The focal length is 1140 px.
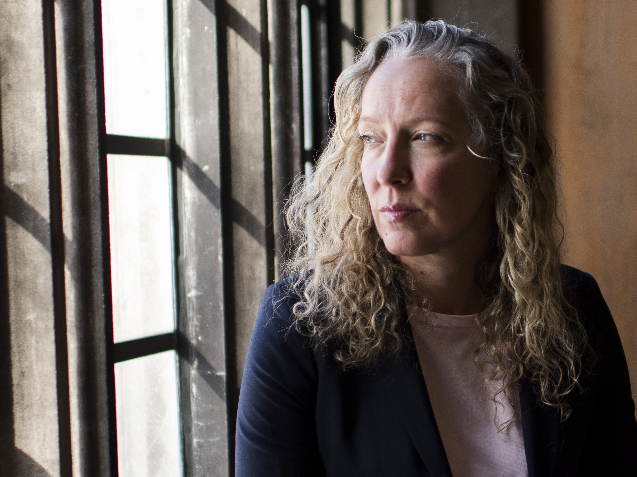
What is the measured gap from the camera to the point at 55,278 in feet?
4.54

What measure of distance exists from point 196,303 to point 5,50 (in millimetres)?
578

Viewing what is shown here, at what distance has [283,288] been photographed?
1474 mm

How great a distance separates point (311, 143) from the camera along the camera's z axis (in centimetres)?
217

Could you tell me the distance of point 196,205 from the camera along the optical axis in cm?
186

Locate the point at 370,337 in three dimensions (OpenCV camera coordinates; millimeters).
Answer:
(64, 123, 1397)

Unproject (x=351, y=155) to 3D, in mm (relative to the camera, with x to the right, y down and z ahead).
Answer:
(44, -110, 1528)

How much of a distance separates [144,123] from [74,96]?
0.37m

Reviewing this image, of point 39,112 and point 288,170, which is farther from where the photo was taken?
point 288,170

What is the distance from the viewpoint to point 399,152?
1.43 meters

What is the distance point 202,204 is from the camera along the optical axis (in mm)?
1859

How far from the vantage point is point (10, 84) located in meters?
1.41

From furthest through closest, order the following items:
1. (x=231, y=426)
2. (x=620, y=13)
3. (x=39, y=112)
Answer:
1. (x=620, y=13)
2. (x=231, y=426)
3. (x=39, y=112)

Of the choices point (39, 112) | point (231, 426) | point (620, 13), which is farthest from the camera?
point (620, 13)

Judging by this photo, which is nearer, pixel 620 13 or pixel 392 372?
pixel 392 372

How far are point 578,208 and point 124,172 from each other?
1040 mm

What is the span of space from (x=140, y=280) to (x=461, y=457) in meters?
0.61

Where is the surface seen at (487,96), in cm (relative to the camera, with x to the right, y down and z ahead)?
(22, -18, 146)

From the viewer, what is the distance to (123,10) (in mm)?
1766

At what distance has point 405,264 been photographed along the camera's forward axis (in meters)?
1.51

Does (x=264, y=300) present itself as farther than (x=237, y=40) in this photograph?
No

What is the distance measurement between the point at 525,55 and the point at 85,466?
1379 millimetres

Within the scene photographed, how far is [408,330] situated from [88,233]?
41cm
